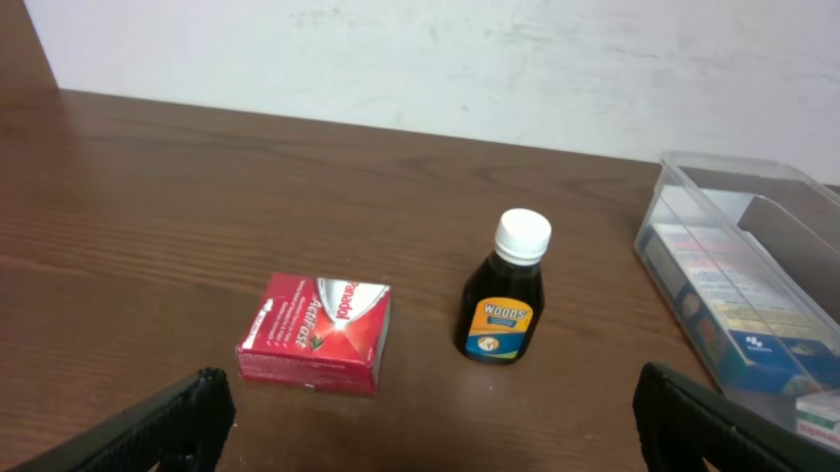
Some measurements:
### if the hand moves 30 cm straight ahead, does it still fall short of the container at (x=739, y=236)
no

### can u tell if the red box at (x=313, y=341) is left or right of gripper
left

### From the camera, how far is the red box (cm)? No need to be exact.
26 cm

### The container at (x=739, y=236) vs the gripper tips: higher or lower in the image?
higher

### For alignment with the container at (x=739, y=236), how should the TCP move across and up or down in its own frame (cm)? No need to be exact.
22 cm to the right / 6 cm down

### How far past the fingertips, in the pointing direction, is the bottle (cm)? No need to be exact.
15 cm

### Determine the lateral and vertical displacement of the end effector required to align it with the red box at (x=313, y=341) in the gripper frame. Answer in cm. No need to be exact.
7 cm to the left / 10 cm down

